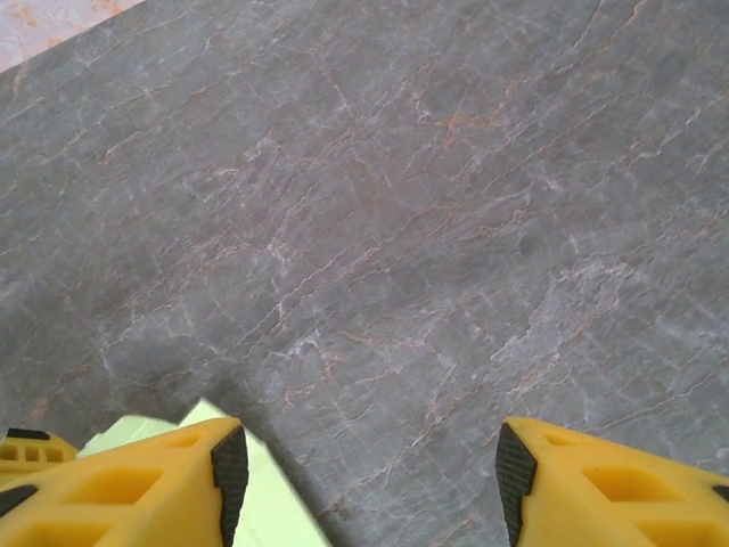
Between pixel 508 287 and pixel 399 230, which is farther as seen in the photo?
pixel 399 230

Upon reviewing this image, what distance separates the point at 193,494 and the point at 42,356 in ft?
1.127

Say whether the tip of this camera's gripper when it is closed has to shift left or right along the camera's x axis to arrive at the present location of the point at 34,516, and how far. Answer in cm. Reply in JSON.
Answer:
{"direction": "left", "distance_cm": 4.4}

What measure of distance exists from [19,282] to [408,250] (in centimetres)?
31.6

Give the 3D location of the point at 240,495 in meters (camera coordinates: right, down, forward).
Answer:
(-0.027, 0.047, 0.093)

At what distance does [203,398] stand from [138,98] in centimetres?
26.8

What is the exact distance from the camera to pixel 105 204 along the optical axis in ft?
1.180

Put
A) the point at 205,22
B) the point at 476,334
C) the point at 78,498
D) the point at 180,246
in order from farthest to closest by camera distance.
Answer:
the point at 205,22
the point at 180,246
the point at 476,334
the point at 78,498

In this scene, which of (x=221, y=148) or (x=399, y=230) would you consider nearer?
(x=399, y=230)

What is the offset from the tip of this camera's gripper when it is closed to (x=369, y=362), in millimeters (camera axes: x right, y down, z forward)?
(0, 22, 183)

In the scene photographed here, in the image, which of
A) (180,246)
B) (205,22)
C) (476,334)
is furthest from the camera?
(205,22)

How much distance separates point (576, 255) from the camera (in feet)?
0.875

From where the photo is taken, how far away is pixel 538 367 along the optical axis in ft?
0.833

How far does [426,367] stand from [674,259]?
156 mm

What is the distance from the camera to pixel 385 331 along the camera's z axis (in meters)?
0.280

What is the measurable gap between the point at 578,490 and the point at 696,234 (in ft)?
0.839

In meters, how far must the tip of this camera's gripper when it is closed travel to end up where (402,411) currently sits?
0.178

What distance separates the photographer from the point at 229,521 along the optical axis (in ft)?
0.282

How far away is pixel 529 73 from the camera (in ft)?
1.010

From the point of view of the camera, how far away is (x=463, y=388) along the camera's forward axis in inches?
10.23

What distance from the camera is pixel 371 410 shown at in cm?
26.8

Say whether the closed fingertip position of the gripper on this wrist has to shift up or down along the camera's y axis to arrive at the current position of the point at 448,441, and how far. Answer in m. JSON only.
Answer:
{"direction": "down", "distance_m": 0.063}

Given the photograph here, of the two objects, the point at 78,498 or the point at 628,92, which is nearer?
the point at 78,498

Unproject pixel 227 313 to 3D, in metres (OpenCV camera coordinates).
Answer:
(-0.098, 0.030, 0.307)

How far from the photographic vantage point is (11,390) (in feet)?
1.081

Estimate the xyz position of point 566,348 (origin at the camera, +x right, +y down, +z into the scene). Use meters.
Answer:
(0.113, 0.045, 0.253)

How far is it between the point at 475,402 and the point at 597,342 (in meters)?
0.077
